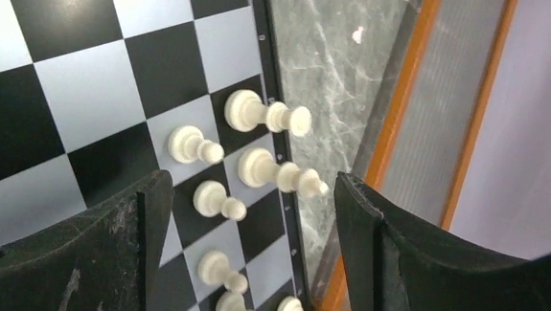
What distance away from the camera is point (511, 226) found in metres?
0.451

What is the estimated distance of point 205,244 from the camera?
196mm

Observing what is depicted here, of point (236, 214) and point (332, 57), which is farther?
point (332, 57)

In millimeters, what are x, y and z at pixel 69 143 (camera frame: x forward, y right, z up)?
(140, -70, 4)

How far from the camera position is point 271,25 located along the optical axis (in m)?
0.197

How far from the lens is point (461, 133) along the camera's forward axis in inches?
16.61

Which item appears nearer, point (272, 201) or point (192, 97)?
point (192, 97)

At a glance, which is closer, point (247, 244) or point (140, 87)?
point (140, 87)

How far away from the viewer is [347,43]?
273 millimetres

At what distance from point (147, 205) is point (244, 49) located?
3.76 inches

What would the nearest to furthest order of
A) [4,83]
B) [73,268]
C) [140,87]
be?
[73,268], [4,83], [140,87]

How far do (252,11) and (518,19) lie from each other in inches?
15.49

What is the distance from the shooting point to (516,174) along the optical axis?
1.482 ft

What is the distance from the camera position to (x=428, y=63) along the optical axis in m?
0.362

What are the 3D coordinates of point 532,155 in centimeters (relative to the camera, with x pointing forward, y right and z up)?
(44.2, 27.1, 0.0)

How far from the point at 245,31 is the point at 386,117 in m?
0.144

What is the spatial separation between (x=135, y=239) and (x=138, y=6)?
0.085 m

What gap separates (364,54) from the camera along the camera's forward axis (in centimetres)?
29.0

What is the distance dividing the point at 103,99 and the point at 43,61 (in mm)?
23

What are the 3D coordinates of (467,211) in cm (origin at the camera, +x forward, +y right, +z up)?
(48.5, 22.0, -6.4)

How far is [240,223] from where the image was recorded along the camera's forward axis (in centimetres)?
21.1

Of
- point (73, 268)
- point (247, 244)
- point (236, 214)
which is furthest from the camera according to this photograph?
point (247, 244)

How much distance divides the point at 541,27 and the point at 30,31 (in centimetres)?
49.2
